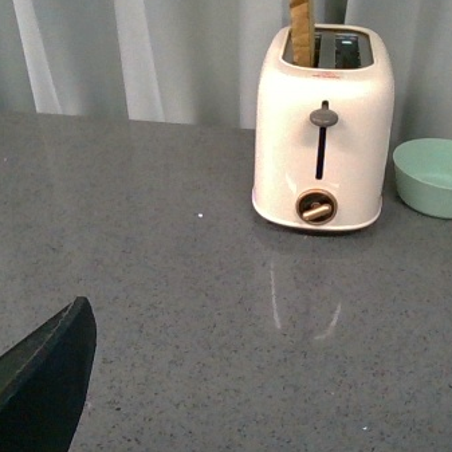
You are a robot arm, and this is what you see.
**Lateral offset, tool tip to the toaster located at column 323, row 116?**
49 millimetres right

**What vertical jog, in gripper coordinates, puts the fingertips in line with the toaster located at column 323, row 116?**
90 millimetres down

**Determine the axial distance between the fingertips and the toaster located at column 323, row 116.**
352 millimetres

